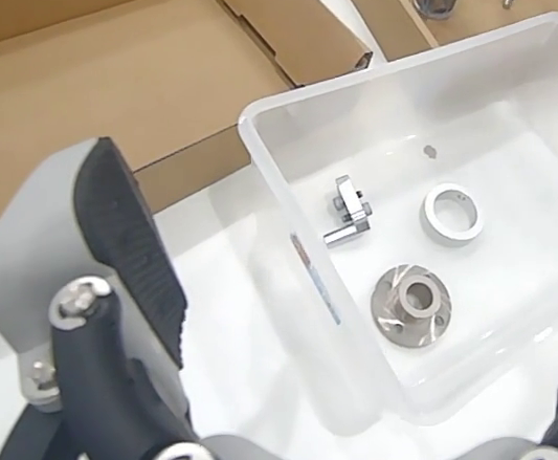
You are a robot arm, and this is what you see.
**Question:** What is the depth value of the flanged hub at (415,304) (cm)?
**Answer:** 35.0

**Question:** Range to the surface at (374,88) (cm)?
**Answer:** 33.6

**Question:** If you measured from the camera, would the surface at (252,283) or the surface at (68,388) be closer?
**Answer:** surface at (68,388)

